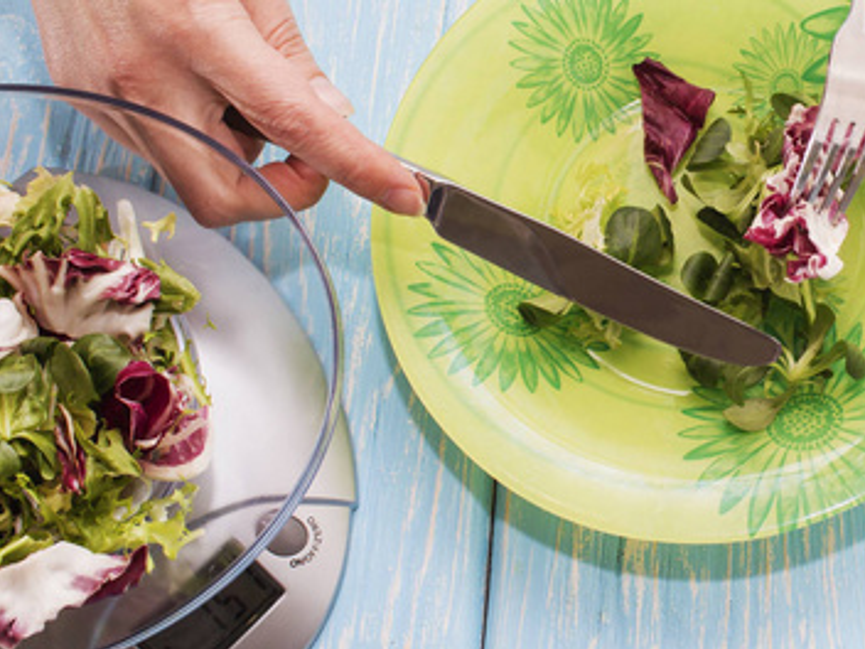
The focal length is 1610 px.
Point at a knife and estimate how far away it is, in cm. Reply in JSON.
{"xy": [578, 271], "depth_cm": 53.1}
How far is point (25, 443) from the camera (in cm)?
47.9
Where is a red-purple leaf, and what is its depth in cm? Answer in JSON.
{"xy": [669, 119], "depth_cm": 57.6}
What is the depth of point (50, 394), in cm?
48.1
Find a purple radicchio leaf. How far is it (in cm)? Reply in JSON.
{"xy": [797, 217], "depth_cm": 53.6}
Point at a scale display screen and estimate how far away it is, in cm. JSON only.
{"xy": [212, 628], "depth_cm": 55.3}
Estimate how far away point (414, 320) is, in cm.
54.8
